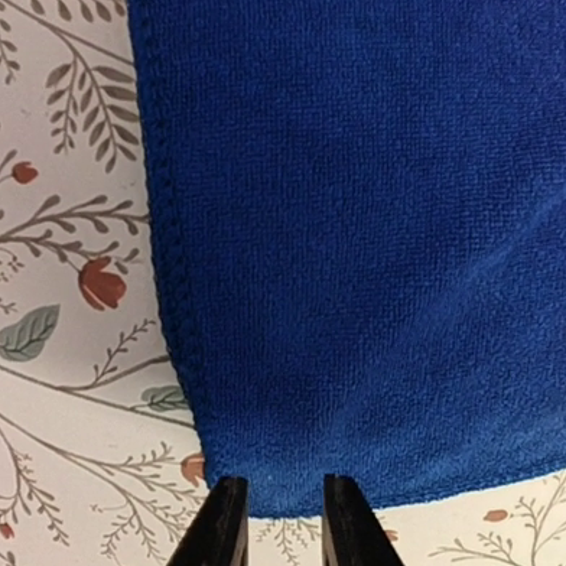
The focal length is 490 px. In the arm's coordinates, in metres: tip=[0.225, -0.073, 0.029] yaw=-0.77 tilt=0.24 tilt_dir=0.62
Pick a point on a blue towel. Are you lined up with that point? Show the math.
Blue towel: at (448, 142)
Going straight down, the gripper lands at: (281, 433)
Offset right in the picture ≈ 0.037 m
Offset up in the picture ≈ 0.072 m
Picture right, in the arm's axes = (cos(yaw), sin(yaw)) = (cos(-0.77), sin(-0.77)) = (0.718, -0.696)
Picture up, in the arm's axes = (-sin(yaw), cos(yaw)) = (0.696, 0.718)
Move = offset right * picture right + offset up * picture up = 0.037 * (0.718, -0.696) + 0.072 * (0.696, 0.718) = (0.077, 0.026) m
Goal = tip + move = (0.225, -0.073) + (0.077, 0.026) = (0.302, -0.047) m
Distance to move = sqrt(0.077^2 + 0.026^2) = 0.081 m
Lined up (within 0.02 m)? 0.081 >= 0.02, so no
